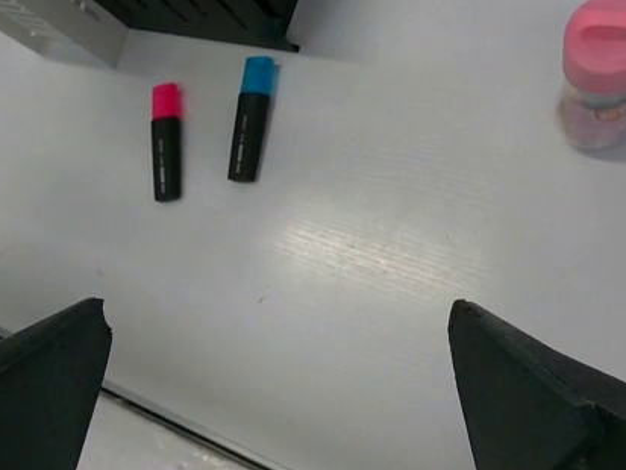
(1) Is the blue-capped black highlighter at (250, 137) more than 10in from where the picture was taken?
Solution: Yes
(2) Order the spot at pixel (78, 319) and the spot at pixel (162, 213) by distance to the camera: which is closest? Reply in plain English.
Solution: Between the spot at pixel (78, 319) and the spot at pixel (162, 213), the one closer to the camera is the spot at pixel (78, 319).
(3) Distance of the spot at pixel (20, 344) from the lens? Reply in plain English.
Solution: The depth of the spot at pixel (20, 344) is 4.2in.
(4) Give an estimate of the distance between the blue-capped black highlighter at (250, 137) and the pink-capped black highlighter at (165, 141). Reply in plain English.
Solution: The segment joining the blue-capped black highlighter at (250, 137) and the pink-capped black highlighter at (165, 141) has a length of 3.2in.
(5) In this image, which is closer: the pink-capped black highlighter at (165, 141) or the upright pink-capped stick at (607, 68)? Reply in plain English.
Solution: Measured from the camera, the closer of the pink-capped black highlighter at (165, 141) and the upright pink-capped stick at (607, 68) is the upright pink-capped stick.
(6) How much more remote from the camera is the spot at pixel (64, 102) than the spot at pixel (281, 155)? Reply in plain English.
Solution: The spot at pixel (64, 102) is more remote from the camera than the spot at pixel (281, 155) by 4.1in.
